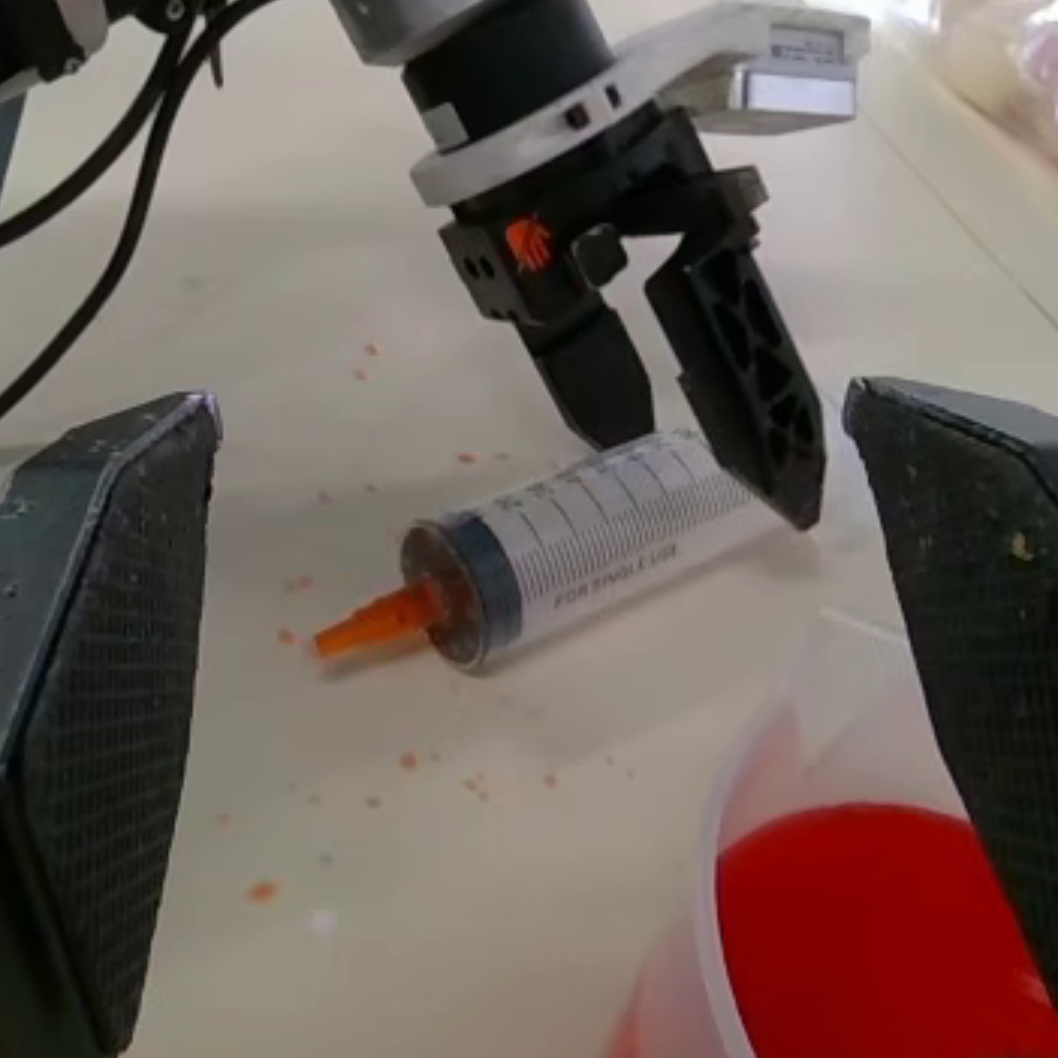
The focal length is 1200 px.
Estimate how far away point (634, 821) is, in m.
0.253
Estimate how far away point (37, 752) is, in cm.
6.1
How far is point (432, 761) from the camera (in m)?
0.260
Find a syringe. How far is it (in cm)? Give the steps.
Location: (504, 574)
Edge pixels: (505, 495), (566, 626)
Span in pixels = sqrt((566 - 505)^2 + (626 - 495)^2) = 145 px
Physical span ≈ 3.5 cm
Depth = focal length * physical span / span in pixels = 1200 * 3.5 / 145 = 29.0 cm
